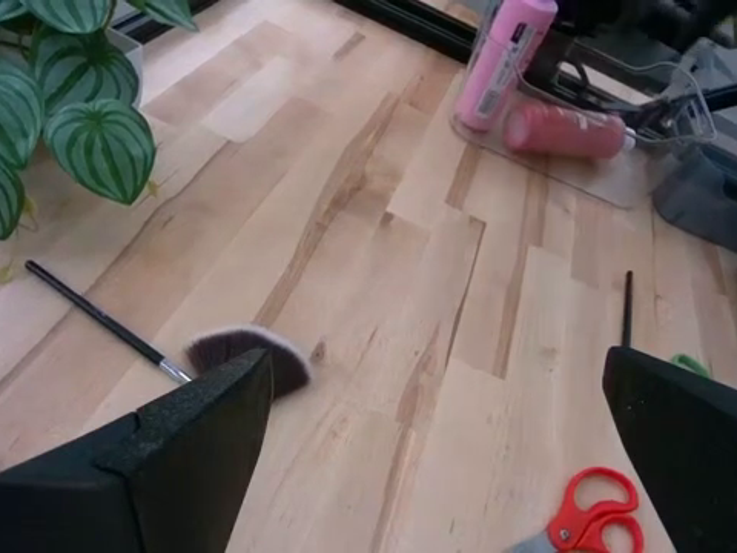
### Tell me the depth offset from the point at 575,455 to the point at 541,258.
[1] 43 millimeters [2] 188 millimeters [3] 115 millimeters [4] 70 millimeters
3

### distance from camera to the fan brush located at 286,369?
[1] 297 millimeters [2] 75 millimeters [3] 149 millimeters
1

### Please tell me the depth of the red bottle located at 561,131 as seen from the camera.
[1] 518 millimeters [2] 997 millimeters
1

